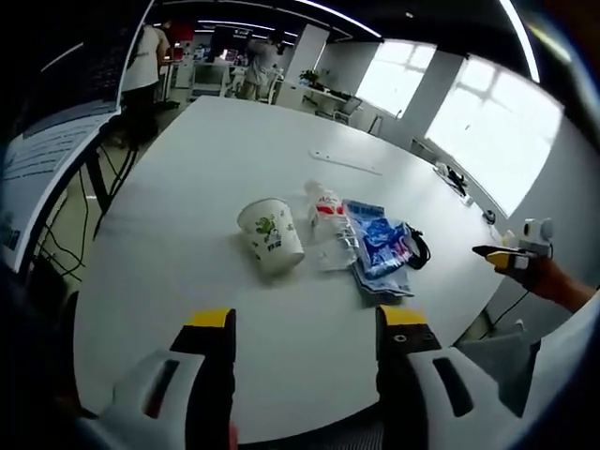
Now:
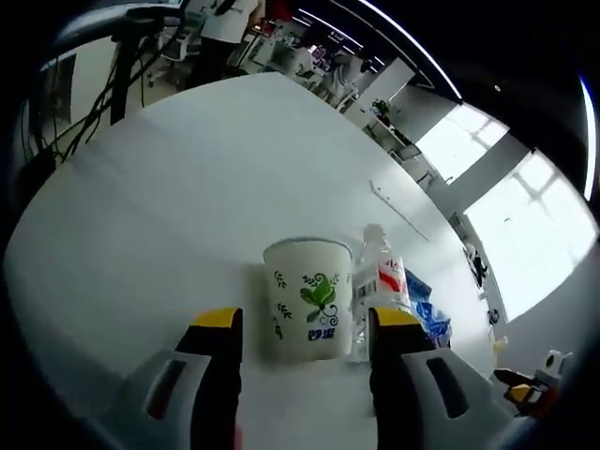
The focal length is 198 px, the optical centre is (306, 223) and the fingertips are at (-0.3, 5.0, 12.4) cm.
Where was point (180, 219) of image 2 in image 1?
[184, 229]
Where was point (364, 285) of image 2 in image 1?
[312, 219]
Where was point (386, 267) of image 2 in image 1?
[320, 202]
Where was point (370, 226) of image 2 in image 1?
[308, 182]
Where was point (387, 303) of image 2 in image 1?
[336, 227]
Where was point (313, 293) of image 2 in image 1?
[262, 228]
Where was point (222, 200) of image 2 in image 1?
[204, 207]
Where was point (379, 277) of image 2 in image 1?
[317, 210]
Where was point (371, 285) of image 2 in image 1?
[315, 217]
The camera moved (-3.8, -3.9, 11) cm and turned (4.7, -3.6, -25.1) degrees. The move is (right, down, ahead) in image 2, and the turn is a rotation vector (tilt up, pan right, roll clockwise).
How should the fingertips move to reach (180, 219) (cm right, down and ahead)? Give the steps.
Same point in image 1: (184, 229)
Lens distortion: too large to triangulate
Depth by eye ≈ 14.5 cm
Right of the camera ≈ -10.8 cm
Down from the camera ≈ -0.3 cm
From the fingertips = (right, down, depth) - fingertips = (-10.8, -0.3, 14.5) - (-0.3, 5.0, 12.4) = (-10.5, -5.3, 2.1) cm
Between the fingers? no
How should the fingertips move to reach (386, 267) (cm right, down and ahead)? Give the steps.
Same point in image 1: (320, 202)
Lens distortion: too large to triangulate
Depth by eye ≈ 19.5 cm
Right of the camera ≈ 8.5 cm
Down from the camera ≈ 4.7 cm
From the fingertips = (right, down, depth) - fingertips = (8.5, 4.7, 19.5) - (-0.3, 5.0, 12.4) = (8.8, -0.3, 7.1) cm
Between the fingers? no
